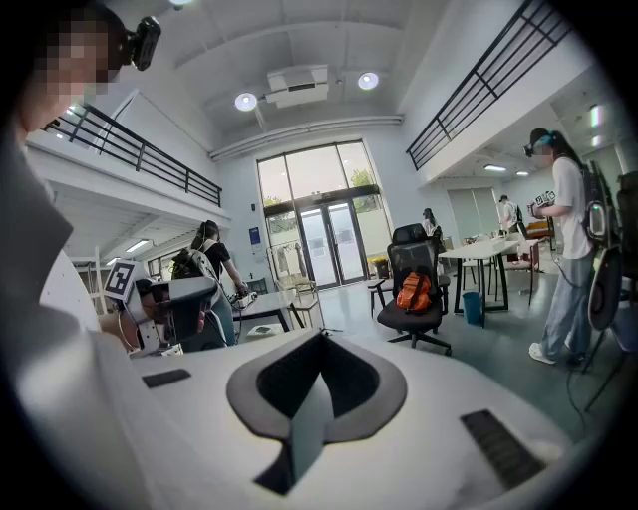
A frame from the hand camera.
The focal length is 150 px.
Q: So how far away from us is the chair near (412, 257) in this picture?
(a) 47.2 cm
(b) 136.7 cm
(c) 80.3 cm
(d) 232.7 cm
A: b
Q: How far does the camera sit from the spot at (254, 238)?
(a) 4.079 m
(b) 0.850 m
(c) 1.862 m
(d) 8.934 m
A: a
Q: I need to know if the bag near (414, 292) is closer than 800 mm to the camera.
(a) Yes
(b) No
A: b
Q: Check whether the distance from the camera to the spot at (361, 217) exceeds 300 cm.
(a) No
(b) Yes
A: b
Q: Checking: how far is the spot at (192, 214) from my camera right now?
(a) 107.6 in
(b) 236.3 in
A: a
